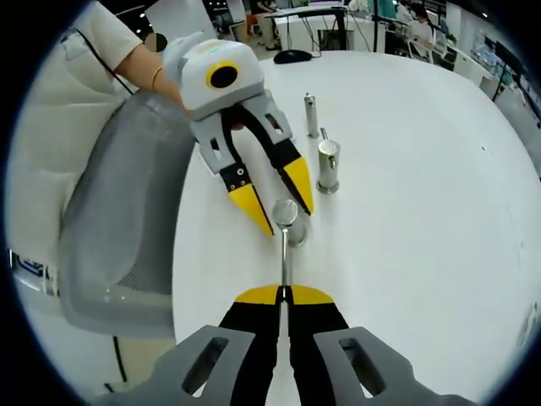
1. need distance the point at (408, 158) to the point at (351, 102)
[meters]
0.144
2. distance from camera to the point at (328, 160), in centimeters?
14.5
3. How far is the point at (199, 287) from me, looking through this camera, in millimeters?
176
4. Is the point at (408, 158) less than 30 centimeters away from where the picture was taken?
Yep
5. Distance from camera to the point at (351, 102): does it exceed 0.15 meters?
Yep
